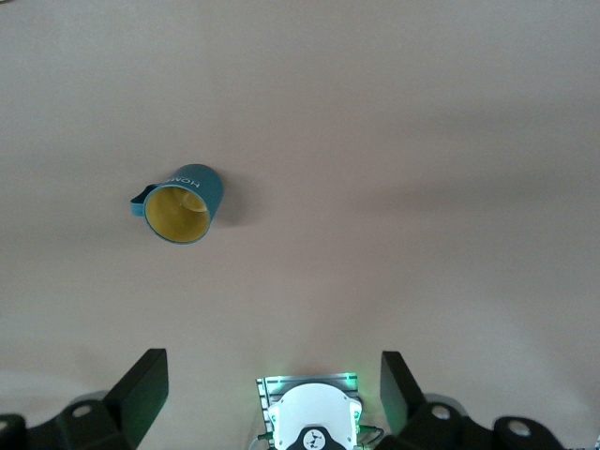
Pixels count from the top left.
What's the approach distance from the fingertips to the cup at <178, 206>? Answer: About 38.1 cm along the axis.
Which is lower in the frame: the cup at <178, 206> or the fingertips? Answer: In the frame, the fingertips appear lower than the cup at <178, 206>.
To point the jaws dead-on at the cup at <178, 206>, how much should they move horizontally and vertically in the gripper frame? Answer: It's 16.8 cm to the left and 4.5 cm up.
